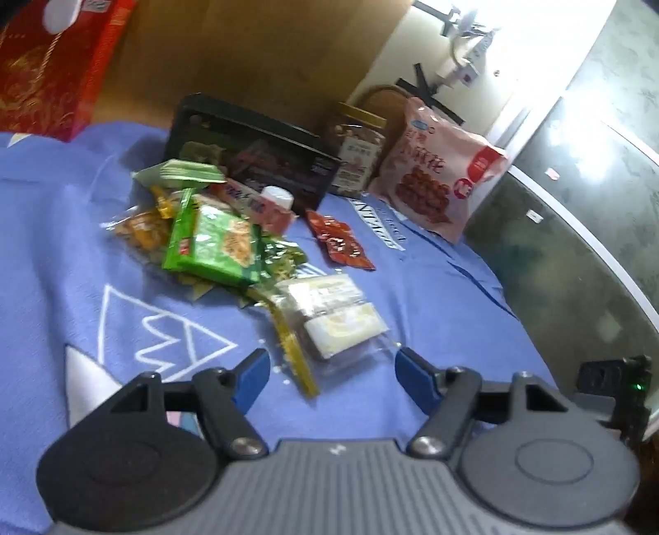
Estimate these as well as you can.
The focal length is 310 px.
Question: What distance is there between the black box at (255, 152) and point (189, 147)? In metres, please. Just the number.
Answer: 0.069

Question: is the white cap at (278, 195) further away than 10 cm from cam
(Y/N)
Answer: Y

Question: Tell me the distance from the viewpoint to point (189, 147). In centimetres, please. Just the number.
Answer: 25.6

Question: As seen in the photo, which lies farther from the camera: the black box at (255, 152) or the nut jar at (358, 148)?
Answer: nut jar

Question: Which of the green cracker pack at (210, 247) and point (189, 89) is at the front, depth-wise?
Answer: green cracker pack at (210, 247)

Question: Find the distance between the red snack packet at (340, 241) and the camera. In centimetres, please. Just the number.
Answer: 36.0

